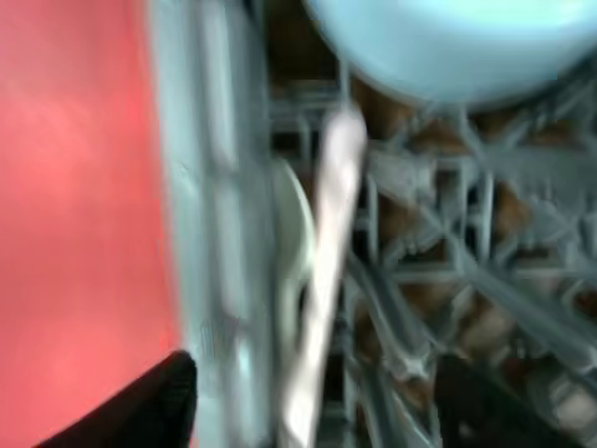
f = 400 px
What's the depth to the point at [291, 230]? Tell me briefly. 16.8 cm from the camera.
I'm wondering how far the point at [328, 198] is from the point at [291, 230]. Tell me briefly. Approximately 2.1 cm.
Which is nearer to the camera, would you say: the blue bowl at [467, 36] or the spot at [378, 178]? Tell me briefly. The blue bowl at [467, 36], I think.
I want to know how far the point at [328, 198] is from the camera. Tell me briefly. Close to 16.1 cm.
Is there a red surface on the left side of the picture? Yes, there is.
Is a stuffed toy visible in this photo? No, none is visible.
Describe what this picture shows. A blurry close-up shows a grey rack with a grid-like base holding a long whitish utensil-like object and part of a rounded light blue item, beside a red surface, with dark gripper tips at the bottom edge.
